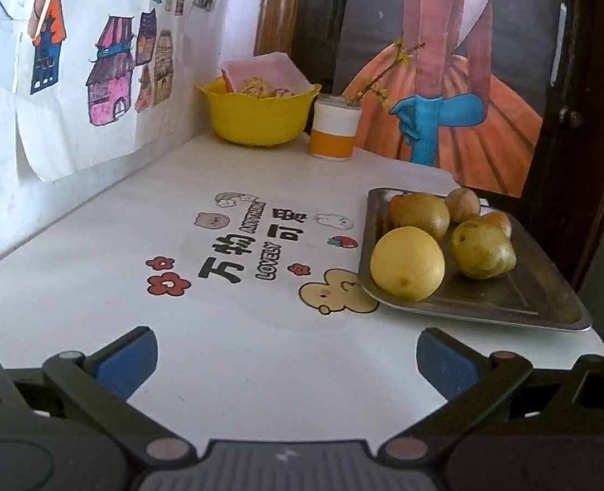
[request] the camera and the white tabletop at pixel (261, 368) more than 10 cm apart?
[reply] yes
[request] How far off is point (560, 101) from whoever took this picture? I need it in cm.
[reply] 92.3 cm
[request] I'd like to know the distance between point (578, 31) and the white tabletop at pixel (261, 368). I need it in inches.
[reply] 47.4 in
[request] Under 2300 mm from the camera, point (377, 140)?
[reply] yes
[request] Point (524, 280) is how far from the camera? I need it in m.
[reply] 0.363 m
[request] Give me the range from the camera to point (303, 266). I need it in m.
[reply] 0.330 m
